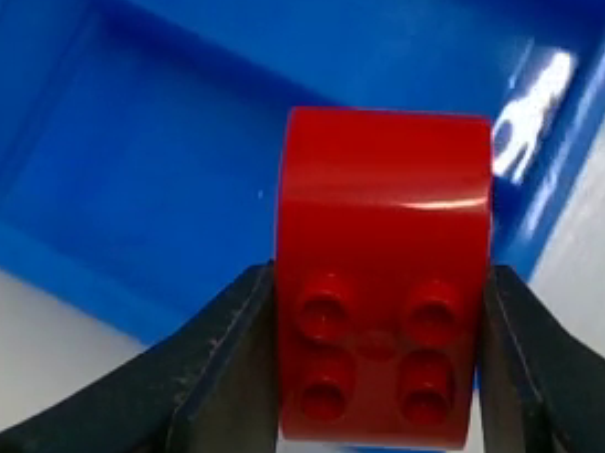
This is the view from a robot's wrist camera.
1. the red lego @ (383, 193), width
The breadth of the red lego @ (383, 193) is about 1.3 inches.
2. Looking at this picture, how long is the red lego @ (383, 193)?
The span of the red lego @ (383, 193) along its longest direction is 2.2 inches.
